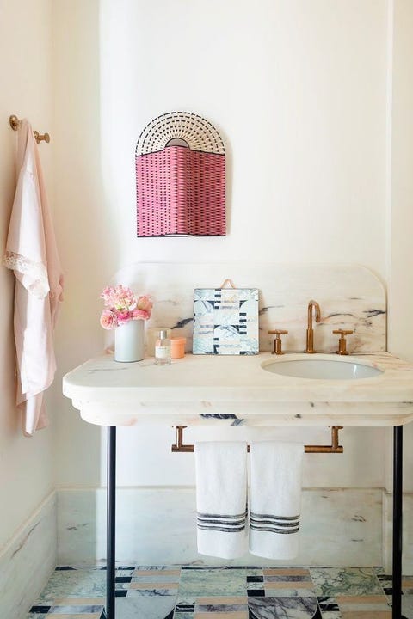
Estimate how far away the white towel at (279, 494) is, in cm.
142.6
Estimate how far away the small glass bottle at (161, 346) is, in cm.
154.5
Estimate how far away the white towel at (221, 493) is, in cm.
142.4
